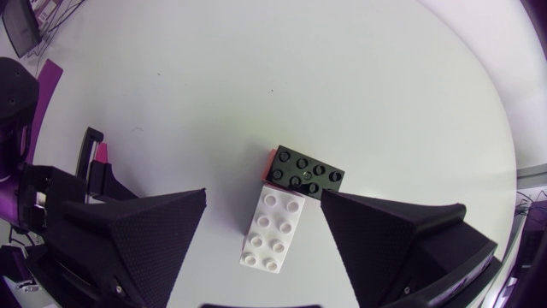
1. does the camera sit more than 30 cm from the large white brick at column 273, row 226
no
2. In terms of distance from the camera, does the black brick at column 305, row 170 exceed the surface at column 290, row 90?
no
